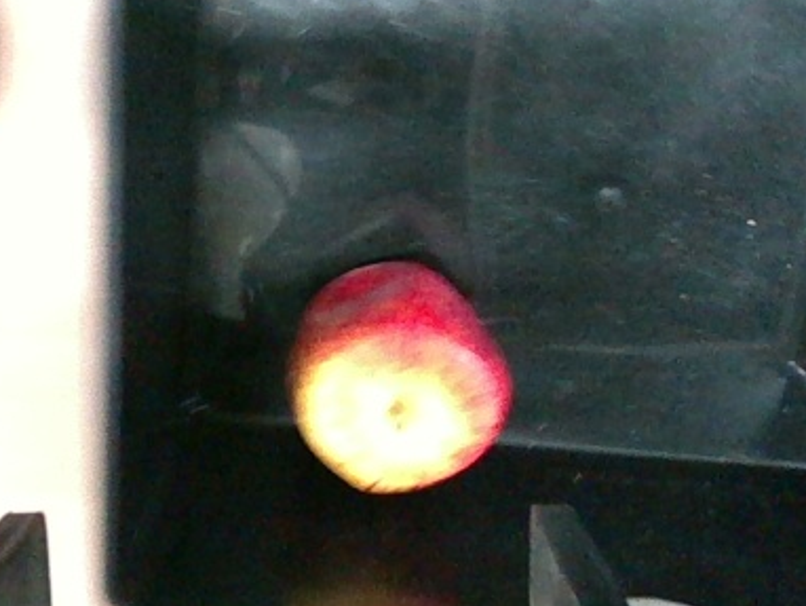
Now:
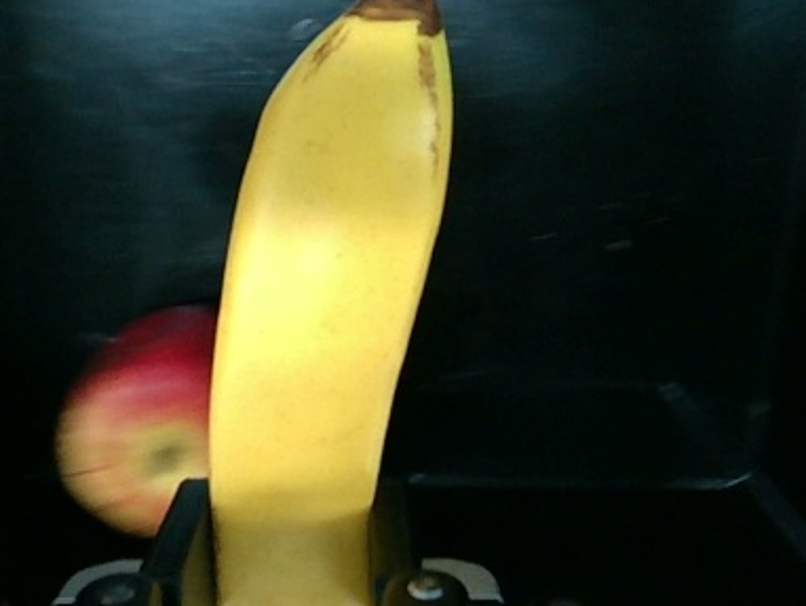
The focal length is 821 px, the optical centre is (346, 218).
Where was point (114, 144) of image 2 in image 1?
[336, 89]
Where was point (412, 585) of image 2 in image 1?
on the gripper
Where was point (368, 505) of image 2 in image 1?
on the gripper
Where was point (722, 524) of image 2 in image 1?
out of view
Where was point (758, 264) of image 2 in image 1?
out of view
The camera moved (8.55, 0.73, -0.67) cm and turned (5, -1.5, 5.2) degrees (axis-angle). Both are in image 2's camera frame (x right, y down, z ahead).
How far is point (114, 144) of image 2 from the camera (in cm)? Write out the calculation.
In image 1: (336, 89)
Lens distortion: small
With the camera's turn undone = (336, 89) rotated by (-5, 1.5, -5.2) degrees = (349, 162)
Shift in x = 349 - 114 = 235 px
Pixels from centre = 349 - 346 = 3 px
Depth = (focal length * move right - pixels from centre * move ahead) / shift = (821 * 8.55 - 3 * (-0.67)) / 235 = (7019.55 - (-2.01)) / 235 = 7021.56 / 235 = 29.9 cm
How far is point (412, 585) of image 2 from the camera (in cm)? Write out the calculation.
In image 1: it moves with the camera, so can't triangulate
Estimated depth ≈ 11.7 cm
